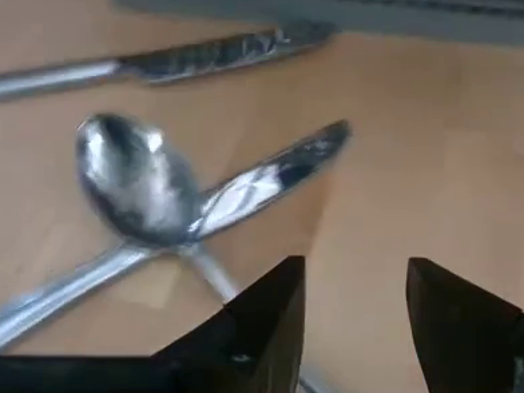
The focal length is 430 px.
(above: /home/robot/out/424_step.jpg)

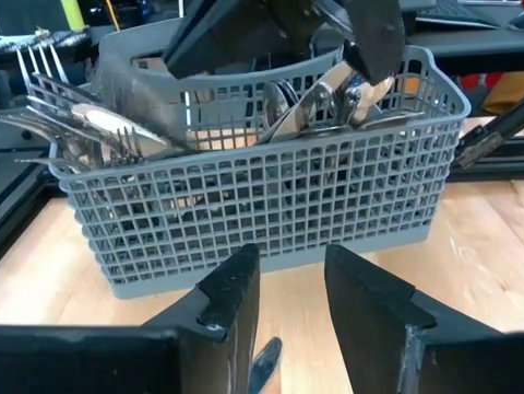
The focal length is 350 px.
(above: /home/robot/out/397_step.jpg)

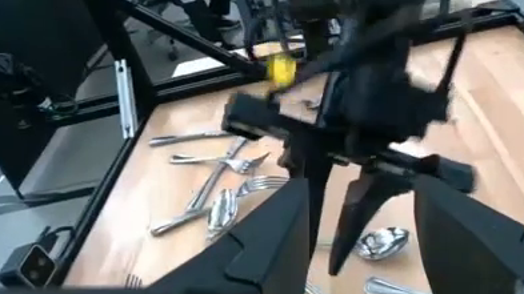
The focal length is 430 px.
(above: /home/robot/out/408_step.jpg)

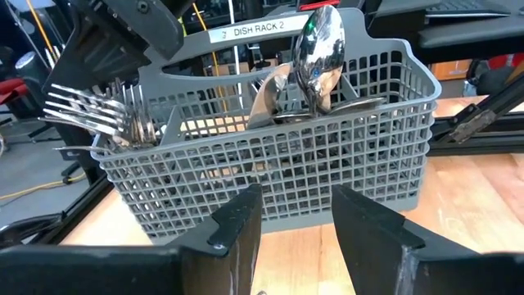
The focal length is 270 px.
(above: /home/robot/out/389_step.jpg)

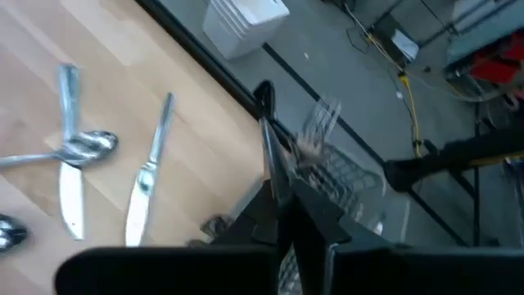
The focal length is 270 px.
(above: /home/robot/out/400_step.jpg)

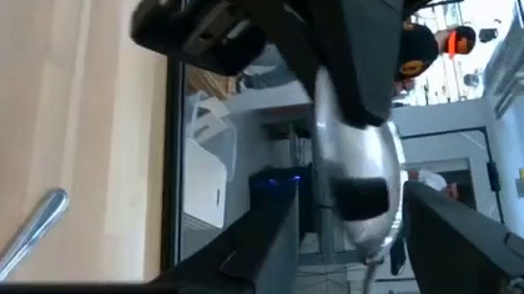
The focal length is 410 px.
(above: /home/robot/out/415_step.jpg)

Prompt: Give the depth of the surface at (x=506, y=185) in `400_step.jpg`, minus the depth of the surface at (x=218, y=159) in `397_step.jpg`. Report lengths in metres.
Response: 2.558 metres

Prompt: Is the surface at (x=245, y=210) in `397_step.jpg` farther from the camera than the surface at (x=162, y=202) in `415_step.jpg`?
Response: No

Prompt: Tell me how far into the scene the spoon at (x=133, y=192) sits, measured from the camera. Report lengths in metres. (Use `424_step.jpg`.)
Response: Approx. 0.163 metres

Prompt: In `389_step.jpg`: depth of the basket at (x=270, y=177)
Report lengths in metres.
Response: Approx. 0.251 metres

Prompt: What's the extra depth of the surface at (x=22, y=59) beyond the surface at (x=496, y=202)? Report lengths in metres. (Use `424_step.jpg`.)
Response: Approx. 0.029 metres

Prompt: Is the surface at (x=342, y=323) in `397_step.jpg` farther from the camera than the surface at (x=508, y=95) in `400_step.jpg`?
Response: No

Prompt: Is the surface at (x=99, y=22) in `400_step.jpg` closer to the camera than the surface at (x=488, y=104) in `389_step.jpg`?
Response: No

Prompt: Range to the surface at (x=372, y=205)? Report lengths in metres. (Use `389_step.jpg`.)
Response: Approx. 0.082 metres

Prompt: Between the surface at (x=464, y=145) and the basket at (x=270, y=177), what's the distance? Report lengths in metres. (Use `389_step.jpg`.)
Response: Approx. 0.263 metres

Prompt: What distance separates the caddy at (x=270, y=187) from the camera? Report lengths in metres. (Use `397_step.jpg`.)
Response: Approx. 0.270 metres

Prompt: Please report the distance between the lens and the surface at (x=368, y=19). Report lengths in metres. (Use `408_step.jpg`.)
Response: Approx. 0.258 metres

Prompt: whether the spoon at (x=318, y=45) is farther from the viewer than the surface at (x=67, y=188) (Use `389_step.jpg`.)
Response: No

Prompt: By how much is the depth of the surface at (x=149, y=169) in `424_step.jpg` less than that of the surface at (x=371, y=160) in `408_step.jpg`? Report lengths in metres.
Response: 0.125 metres

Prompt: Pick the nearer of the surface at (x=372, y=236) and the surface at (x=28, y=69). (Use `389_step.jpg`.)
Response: The surface at (x=372, y=236)

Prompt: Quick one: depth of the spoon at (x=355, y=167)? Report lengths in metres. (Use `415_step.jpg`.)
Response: Approx. 0.103 metres

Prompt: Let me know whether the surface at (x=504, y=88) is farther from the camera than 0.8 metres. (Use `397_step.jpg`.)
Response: Yes

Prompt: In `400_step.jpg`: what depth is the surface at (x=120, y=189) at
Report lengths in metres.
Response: Approx. 0.312 metres

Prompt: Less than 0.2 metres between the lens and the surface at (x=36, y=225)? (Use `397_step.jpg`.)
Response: No

